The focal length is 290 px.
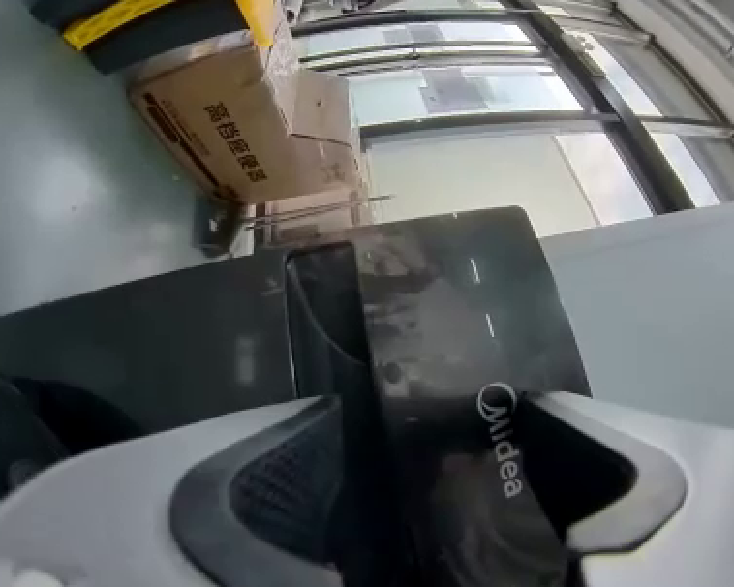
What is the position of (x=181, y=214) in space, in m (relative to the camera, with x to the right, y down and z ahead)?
(-0.724, -0.280, 1.053)

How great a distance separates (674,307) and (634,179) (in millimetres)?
1078

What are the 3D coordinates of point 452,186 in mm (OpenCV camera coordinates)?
(447, -575, 1458)

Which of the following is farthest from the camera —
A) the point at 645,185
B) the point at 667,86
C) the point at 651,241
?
the point at 667,86

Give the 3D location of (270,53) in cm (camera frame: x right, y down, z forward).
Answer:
(-35.8, -76.1, 77.8)

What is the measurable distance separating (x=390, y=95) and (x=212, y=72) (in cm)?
135.7

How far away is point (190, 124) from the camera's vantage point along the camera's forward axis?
0.88 metres

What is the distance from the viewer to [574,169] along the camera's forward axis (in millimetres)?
1386

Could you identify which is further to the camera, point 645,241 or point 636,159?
point 636,159

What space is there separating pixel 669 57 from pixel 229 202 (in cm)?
468.0

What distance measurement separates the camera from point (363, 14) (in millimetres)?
2019

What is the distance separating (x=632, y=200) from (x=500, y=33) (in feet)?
6.44

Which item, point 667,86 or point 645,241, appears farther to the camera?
point 667,86

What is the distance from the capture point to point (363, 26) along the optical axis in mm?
2036

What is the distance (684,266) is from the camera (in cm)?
81.4

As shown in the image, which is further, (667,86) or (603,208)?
(667,86)

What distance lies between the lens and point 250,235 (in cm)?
142.0

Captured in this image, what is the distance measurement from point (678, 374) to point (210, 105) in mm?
1951

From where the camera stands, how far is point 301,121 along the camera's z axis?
3.313 ft

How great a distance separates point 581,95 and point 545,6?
76.94 inches

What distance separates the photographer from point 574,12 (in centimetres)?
196.0

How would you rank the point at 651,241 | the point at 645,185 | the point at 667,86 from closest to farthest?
the point at 651,241, the point at 645,185, the point at 667,86

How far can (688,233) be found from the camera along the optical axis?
84.1 centimetres
